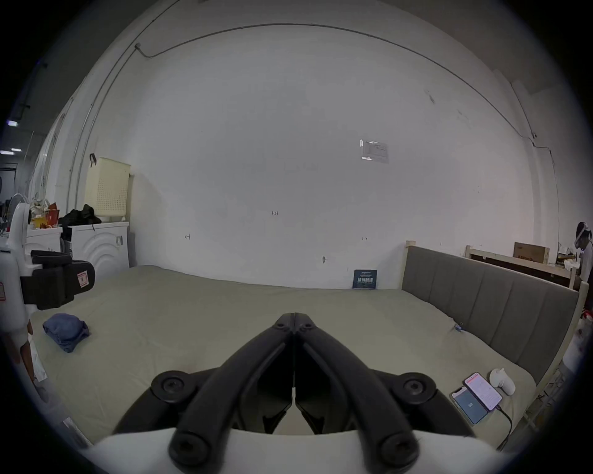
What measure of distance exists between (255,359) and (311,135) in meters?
1.264

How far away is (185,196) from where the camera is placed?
42.97 inches

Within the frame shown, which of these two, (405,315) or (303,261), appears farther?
(303,261)

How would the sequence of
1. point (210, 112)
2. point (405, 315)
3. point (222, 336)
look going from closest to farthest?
point (222, 336) → point (405, 315) → point (210, 112)

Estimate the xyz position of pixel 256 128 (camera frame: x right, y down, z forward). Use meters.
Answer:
(-0.278, -0.760, 1.057)

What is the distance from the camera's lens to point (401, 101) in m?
1.041

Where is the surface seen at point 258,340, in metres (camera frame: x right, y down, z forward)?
(-0.019, 0.051, 0.077)

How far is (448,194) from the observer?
3.675 feet

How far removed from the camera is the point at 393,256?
1.152 metres

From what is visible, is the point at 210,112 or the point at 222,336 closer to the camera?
the point at 222,336

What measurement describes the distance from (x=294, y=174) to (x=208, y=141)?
693mm

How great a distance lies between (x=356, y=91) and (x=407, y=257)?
1340 mm

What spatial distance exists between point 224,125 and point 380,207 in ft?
4.176

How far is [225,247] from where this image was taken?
3.695ft

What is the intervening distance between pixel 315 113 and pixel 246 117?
502 millimetres

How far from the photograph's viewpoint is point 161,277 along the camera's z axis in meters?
0.932

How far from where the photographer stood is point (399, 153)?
3.576 ft

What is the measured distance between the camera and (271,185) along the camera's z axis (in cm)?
109.9

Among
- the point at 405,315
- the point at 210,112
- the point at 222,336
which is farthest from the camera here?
the point at 210,112

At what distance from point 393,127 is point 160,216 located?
1956mm

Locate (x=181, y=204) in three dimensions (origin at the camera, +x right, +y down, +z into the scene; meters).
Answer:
(-0.847, -0.245, 1.095)

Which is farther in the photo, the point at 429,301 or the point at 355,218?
the point at 355,218

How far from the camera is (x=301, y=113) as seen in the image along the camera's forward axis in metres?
1.051
